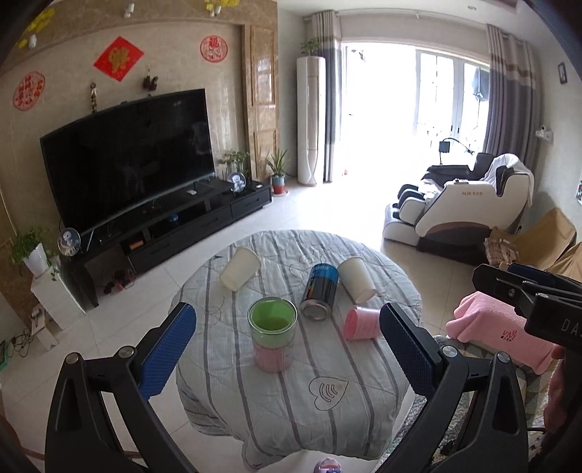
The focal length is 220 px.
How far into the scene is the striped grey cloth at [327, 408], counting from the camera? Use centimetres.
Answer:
28 centimetres from the camera.
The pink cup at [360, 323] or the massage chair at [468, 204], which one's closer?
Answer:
Pretty sure it's the pink cup.
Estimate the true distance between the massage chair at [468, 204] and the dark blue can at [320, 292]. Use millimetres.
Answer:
Straight line: 1599 millimetres.
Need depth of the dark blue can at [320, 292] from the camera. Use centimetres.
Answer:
About 43 centimetres from the camera.
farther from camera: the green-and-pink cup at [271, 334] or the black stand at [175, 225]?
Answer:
The black stand is the more distant one.
